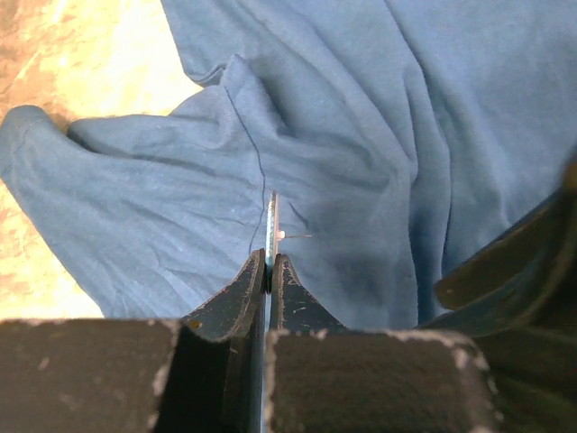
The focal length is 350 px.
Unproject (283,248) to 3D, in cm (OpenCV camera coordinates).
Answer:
(-0.2, 1.7, 20.9)

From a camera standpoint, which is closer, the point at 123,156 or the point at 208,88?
the point at 208,88

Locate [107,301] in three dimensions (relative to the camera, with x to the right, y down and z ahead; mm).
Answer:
(-116, 54, 227)

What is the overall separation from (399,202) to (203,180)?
116 mm

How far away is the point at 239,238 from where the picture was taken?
0.212 m

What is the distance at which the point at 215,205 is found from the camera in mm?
214

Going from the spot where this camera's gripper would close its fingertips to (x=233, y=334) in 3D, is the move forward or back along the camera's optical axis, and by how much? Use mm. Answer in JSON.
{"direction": "back", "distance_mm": 79}

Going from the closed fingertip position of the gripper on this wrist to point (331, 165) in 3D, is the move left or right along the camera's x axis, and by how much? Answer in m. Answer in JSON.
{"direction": "right", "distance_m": 0.031}

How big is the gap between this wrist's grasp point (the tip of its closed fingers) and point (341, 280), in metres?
0.070

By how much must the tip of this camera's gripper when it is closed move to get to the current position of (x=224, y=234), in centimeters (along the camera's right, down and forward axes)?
(-3.2, -0.8, 6.5)

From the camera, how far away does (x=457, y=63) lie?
0.631ft

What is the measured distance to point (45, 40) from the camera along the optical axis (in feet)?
0.753

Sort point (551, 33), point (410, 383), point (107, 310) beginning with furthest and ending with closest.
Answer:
point (107, 310), point (551, 33), point (410, 383)

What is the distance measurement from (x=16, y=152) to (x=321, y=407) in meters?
0.269

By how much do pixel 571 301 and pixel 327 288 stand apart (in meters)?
0.146

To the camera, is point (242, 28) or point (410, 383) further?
point (242, 28)

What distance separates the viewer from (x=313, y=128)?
20.5 cm

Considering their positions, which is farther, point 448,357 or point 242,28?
point 242,28

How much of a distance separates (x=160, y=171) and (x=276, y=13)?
0.115 metres

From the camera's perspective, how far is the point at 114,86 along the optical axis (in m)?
0.224

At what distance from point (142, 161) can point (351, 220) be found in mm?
128

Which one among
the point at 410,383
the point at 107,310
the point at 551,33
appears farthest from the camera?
the point at 107,310

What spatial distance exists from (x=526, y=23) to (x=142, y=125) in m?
0.219

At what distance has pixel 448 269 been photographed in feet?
0.650

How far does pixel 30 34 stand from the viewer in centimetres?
23.1

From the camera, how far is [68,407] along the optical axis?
0.029 meters

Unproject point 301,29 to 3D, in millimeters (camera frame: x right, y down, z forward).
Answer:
(8, -107, 198)
